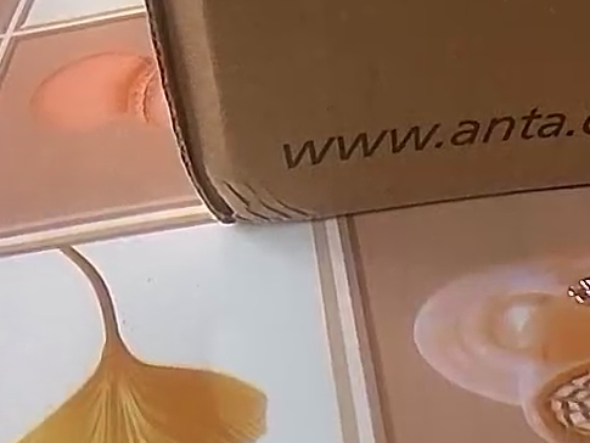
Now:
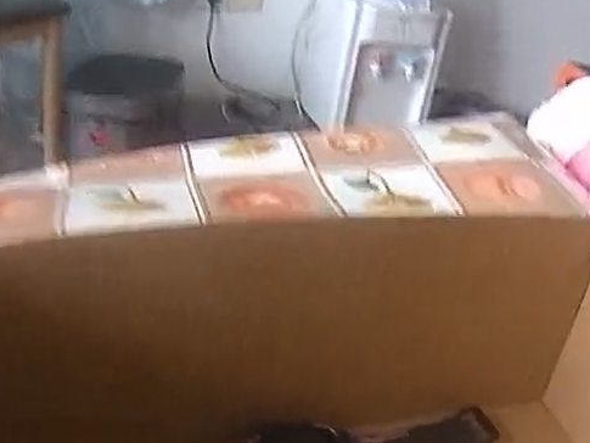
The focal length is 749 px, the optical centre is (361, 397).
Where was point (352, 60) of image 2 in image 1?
out of view
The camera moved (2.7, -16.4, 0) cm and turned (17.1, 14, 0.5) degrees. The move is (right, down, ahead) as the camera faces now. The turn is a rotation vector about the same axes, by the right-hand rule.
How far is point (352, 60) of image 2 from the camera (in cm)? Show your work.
Match in image 1: out of view, so can't triangulate
Depth by eye ≈ 159.0 cm
